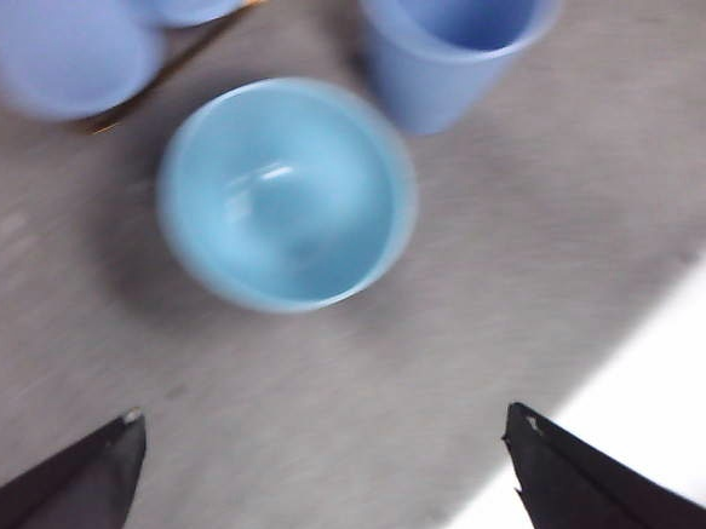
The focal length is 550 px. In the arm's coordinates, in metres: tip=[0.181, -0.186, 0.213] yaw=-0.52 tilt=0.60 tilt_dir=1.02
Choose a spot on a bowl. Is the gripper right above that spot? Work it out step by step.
Bowl: pixel (283, 195)
Where the gripper would land: (325, 424)
Offset right in the image ~ -0.023 m
Offset up in the image ~ 0.130 m
Image right, in the arm's axes = (cos(yaw), sin(yaw)) = (cos(-0.52), sin(-0.52)) = (0.868, -0.497)
Image up, in the arm's axes = (-sin(yaw), cos(yaw)) = (0.497, 0.868)
Move = offset right * image right + offset up * image up = -0.023 * (0.868, -0.497) + 0.130 * (0.497, 0.868) = (0.045, 0.124) m
New position = tip + move = (0.181, -0.186) + (0.045, 0.124) = (0.226, -0.062) m
Length of the move = sqrt(0.045**2 + 0.124**2) = 0.132 m
Lined up (within 0.02 m)? 0.132 >= 0.02, so no
